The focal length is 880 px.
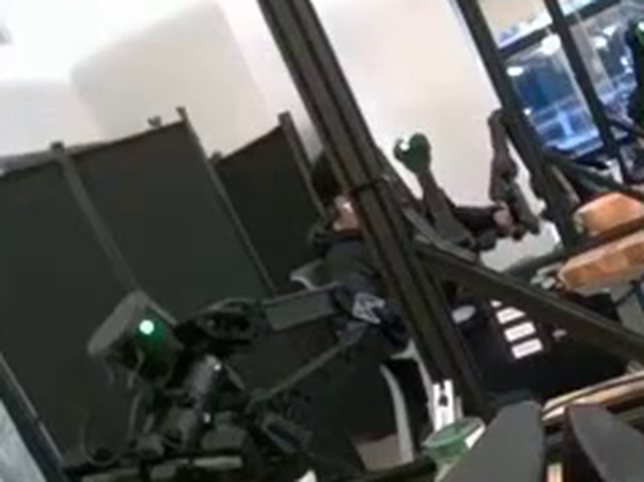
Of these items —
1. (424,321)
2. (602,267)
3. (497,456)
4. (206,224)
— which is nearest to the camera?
(497,456)

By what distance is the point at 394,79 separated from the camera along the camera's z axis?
4.188 meters

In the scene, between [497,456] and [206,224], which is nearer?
[497,456]

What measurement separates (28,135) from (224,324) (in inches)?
150.29

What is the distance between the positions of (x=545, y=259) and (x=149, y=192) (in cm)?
199.7

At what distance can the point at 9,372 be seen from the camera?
2.849 metres

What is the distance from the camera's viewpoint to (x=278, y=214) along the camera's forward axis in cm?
364.2

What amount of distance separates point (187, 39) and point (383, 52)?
2.966ft

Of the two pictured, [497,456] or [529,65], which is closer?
[497,456]

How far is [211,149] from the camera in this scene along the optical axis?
431.3 cm

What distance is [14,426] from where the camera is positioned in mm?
2821

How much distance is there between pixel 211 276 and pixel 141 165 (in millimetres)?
489

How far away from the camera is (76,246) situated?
3171 millimetres

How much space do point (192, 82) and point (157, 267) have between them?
126.1 cm

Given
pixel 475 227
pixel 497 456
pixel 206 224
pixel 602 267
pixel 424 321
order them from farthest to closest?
pixel 206 224 > pixel 475 227 > pixel 602 267 > pixel 424 321 > pixel 497 456

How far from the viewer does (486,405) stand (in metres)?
0.787

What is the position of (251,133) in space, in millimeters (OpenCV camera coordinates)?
(-301, -491, 4218)

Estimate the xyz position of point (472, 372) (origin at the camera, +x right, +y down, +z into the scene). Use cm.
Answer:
(13.7, 12.0, 78.5)

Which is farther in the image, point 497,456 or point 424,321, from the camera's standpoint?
point 424,321

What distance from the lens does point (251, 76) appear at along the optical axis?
164.86 inches

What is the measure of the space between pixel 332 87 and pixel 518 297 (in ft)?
0.797

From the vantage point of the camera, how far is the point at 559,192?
198.3 centimetres

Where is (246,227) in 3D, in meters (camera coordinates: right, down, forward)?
(-0.294, -0.051, 3.759)
